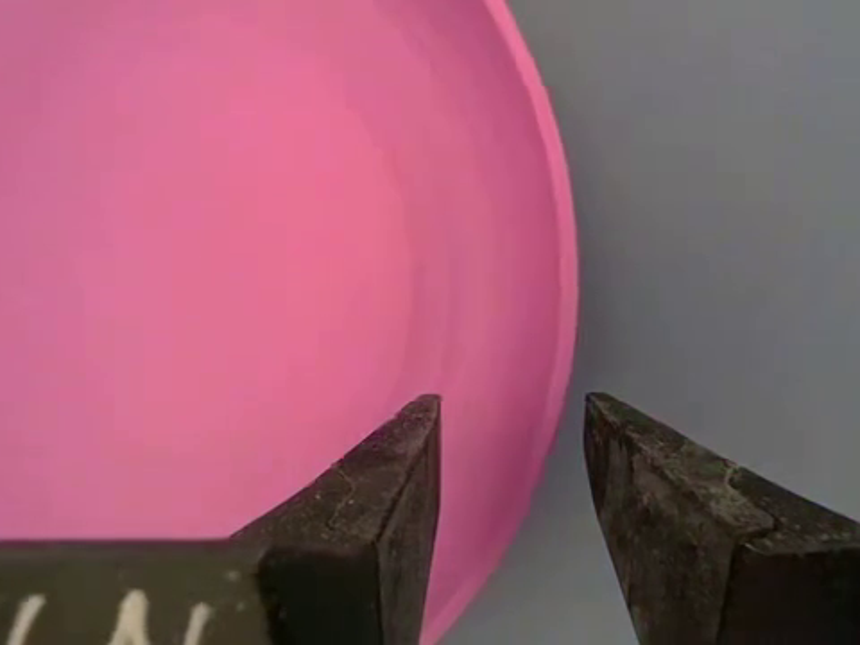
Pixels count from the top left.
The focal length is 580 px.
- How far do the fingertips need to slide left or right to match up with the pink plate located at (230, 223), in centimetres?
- 6.8 centimetres to the left
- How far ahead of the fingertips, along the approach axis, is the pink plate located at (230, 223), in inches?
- 1.9 inches
